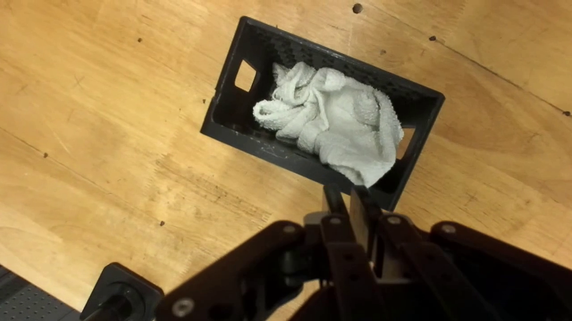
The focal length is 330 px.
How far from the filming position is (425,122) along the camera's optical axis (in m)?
0.20

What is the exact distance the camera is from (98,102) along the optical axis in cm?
35.8

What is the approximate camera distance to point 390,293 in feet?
0.30

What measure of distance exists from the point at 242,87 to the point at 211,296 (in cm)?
27.5

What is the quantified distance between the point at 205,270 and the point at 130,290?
326 millimetres

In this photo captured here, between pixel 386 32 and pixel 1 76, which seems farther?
pixel 1 76

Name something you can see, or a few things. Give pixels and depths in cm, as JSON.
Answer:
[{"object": "black open-topped box", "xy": [277, 156], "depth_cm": 21.0}, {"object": "white towel", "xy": [339, 120], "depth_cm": 23.3}]

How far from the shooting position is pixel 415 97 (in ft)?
0.69

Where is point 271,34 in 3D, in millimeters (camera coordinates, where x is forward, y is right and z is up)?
(210, -10, 82)

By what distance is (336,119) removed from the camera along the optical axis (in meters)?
0.23

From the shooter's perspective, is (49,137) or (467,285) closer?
(467,285)

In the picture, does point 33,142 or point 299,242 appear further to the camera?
point 33,142

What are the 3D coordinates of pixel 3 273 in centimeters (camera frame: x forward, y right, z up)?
(99.8, -86.4, -34.0)

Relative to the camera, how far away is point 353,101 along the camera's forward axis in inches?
9.08

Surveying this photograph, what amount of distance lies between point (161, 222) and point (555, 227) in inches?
16.06

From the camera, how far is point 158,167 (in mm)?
360

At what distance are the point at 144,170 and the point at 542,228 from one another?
1.369 feet

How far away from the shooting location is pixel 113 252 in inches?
14.82
